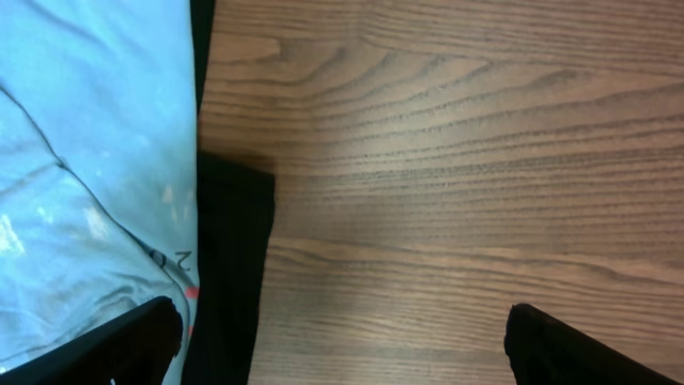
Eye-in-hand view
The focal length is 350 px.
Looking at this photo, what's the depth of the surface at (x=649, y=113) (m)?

approx. 0.223 metres

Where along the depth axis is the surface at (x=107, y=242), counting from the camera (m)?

approx. 0.200 metres

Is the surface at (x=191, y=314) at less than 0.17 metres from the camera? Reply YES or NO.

NO

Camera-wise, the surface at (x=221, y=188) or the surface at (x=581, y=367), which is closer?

the surface at (x=581, y=367)

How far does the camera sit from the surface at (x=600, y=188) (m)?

approx. 0.227 metres

